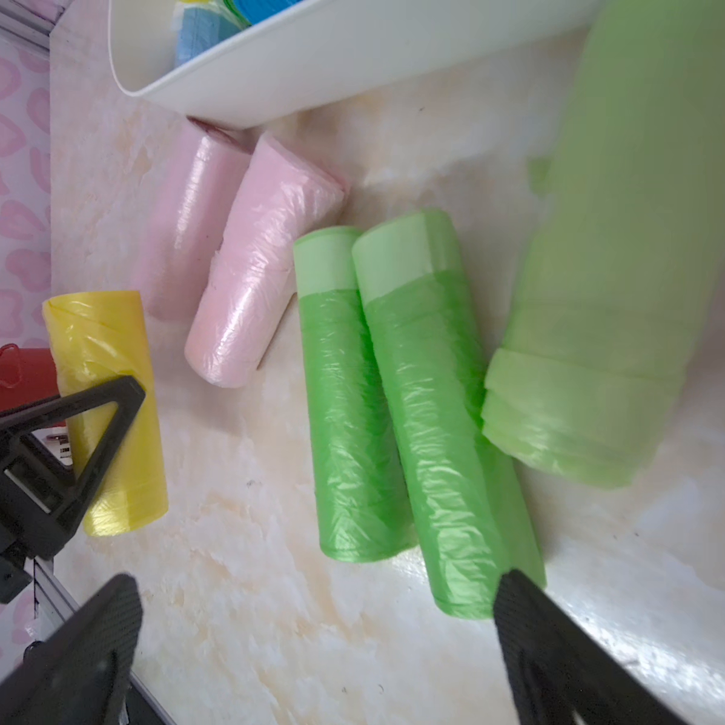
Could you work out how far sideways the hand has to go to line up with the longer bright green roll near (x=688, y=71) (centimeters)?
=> right: 9.6 cm
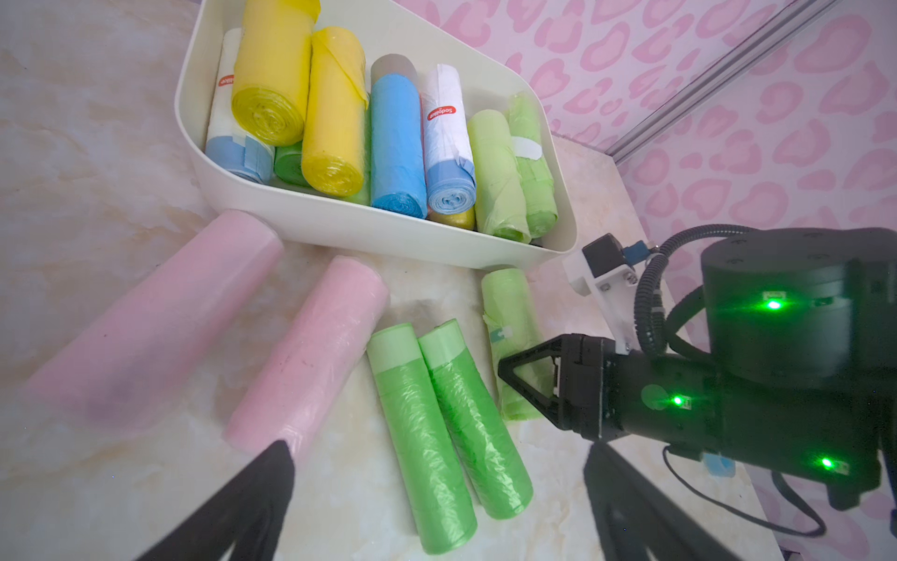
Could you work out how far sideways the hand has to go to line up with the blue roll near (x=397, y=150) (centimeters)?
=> left: 3.2 cm
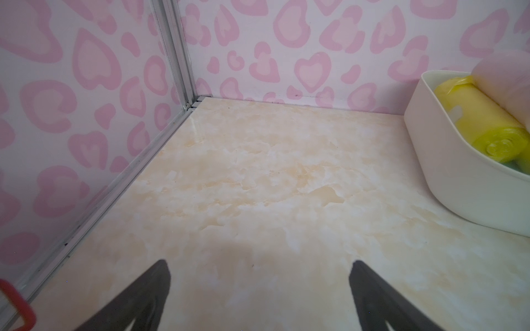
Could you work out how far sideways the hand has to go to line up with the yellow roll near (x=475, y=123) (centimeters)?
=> right: 24.4 cm
